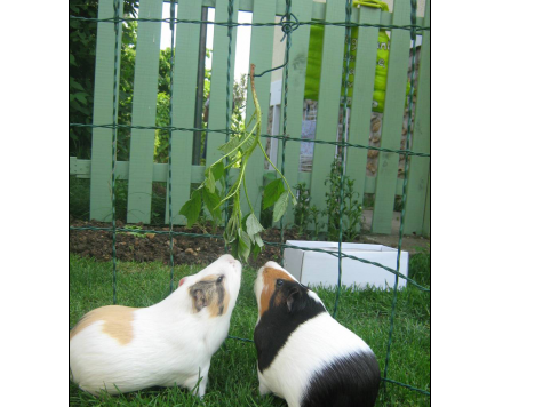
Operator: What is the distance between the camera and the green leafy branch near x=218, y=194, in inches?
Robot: 41.8in or so.
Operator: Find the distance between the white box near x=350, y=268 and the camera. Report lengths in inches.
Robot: I'd estimate 61.2in.
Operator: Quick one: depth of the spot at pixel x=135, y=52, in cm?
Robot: 146.6cm, roughly.
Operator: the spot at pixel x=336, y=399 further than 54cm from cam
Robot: yep
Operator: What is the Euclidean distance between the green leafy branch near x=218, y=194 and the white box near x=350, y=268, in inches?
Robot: Looks like 23.2in.
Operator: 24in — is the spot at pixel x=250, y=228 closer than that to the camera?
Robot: nope
